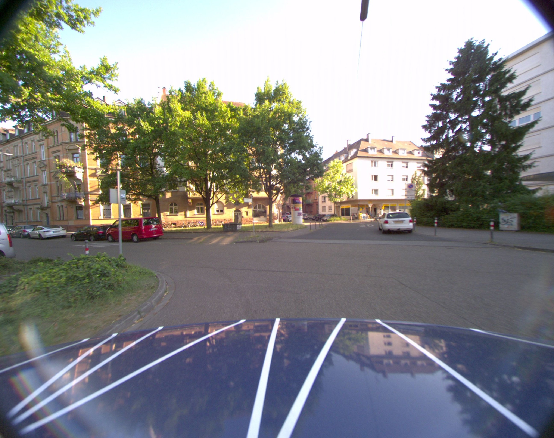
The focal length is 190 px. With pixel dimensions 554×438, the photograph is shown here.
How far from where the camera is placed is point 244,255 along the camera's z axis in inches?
337

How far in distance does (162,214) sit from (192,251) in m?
23.4

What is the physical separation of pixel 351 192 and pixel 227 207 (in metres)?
22.7

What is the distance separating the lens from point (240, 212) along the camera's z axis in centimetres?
3275

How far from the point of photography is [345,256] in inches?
287

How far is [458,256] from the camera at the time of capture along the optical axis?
6.73m

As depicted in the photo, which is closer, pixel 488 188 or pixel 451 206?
pixel 488 188

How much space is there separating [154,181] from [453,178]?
26.1 metres

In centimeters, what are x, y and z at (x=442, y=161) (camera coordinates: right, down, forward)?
(1331, -485, 1579)

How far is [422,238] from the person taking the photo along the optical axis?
10.3m

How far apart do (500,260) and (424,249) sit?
2.28m

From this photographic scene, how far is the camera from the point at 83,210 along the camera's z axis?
1165 inches

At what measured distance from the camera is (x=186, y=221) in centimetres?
3037

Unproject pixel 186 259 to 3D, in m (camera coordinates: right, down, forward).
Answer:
(-3.91, 1.62, 8.34)

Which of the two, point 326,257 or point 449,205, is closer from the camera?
point 326,257

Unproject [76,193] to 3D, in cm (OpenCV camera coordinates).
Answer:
(-2739, -383, 2646)

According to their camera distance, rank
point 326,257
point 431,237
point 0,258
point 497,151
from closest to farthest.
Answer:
1. point 326,257
2. point 0,258
3. point 431,237
4. point 497,151

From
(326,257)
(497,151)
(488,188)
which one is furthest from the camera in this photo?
(497,151)

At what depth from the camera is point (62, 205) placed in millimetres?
28717

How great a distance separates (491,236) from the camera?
10.3 metres

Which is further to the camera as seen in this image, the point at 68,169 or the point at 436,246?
the point at 68,169

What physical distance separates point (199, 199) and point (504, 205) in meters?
32.5

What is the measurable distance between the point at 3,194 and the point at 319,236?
57613mm
